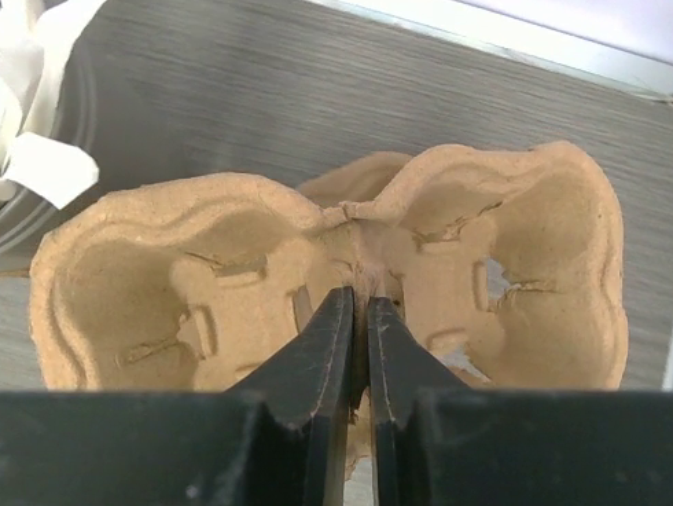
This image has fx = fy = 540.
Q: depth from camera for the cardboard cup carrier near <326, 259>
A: 6.3 inches
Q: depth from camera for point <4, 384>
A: 12.1 inches
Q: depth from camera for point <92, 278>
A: 6.8 inches
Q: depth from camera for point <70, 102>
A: 6.6 inches
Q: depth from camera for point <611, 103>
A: 13.2 inches
